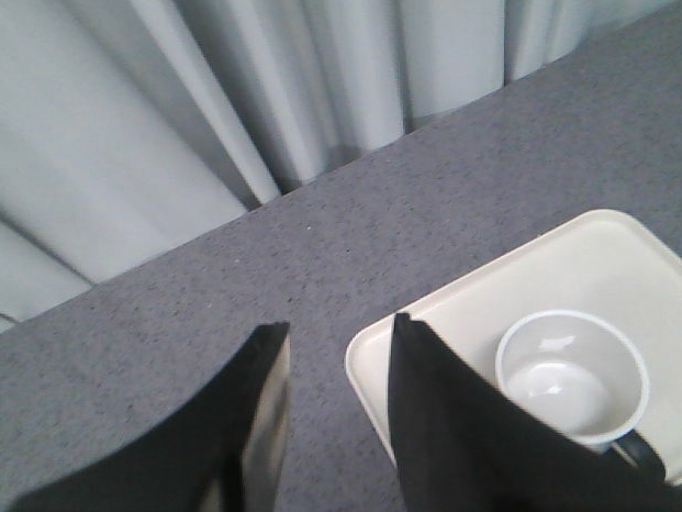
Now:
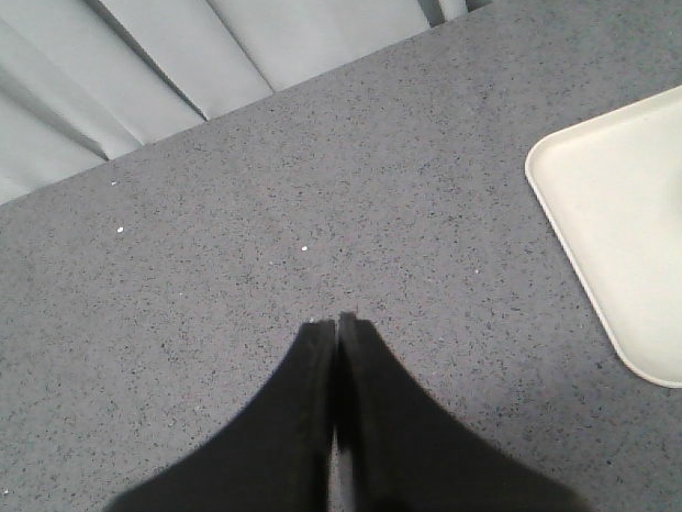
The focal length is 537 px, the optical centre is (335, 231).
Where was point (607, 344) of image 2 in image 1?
out of view
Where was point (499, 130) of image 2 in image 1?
[319, 321]
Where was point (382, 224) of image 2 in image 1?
hidden
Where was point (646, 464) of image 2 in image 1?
out of view
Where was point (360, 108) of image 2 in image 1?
[187, 302]
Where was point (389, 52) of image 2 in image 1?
[210, 238]
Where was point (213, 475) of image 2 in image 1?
on the gripper
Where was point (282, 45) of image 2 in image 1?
[97, 245]
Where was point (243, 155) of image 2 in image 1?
[62, 366]
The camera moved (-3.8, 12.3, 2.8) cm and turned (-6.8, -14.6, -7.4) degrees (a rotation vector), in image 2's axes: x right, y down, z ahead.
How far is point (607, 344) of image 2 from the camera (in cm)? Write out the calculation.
Same point in image 1: out of view, so can't triangulate
Depth ≈ 36.7 cm
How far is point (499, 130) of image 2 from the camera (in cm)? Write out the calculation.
Same point in image 1: (319, 321)
Lens distortion: small
With the camera's turn undone = (319, 321) rotated by (6.8, 14.6, 7.4) degrees = (449, 264)
Parallax in y = 264 − 130 = 134 px
Pixels from centre = 264 − 231 = 33 px
Depth = (focal length × move down − pixels from centre × move ahead) / parallax = (537 × 12.3 − 33 × 2.8) / 134 = (6605.1 − 92.4) / 134 = 6512.7 / 134 = 48.6 cm
